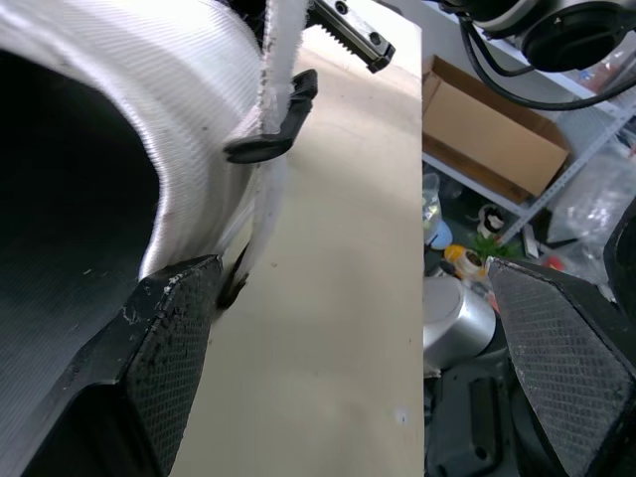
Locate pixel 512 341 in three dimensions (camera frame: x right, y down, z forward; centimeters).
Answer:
(4.5, 2.3, 9.1)

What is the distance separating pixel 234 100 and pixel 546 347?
0.285 feet

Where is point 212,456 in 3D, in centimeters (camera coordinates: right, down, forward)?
(-2.3, 4.6, 8.3)

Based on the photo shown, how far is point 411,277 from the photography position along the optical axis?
0.557ft

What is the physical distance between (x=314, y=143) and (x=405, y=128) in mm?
98

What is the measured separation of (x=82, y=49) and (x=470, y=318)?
0.36 m

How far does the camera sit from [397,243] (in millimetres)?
183

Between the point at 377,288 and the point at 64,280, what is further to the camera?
the point at 377,288

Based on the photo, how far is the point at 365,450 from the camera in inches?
4.24

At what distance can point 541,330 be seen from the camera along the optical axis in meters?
0.08

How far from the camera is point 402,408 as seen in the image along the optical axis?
12.3cm

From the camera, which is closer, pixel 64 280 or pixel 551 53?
pixel 64 280

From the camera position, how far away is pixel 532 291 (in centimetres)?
8.3

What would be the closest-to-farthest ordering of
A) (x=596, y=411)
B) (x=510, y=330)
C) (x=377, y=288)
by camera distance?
(x=596, y=411)
(x=510, y=330)
(x=377, y=288)

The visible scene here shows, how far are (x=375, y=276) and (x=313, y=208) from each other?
41mm

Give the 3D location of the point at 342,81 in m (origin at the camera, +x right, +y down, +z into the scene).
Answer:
(0.017, -0.119, 0.293)

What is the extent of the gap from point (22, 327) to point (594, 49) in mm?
342

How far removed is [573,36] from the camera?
0.829ft

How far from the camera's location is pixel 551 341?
0.07m

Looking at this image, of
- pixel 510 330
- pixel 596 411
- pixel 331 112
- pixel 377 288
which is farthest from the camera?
pixel 331 112

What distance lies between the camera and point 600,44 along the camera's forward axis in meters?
0.26

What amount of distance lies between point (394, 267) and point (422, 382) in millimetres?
51
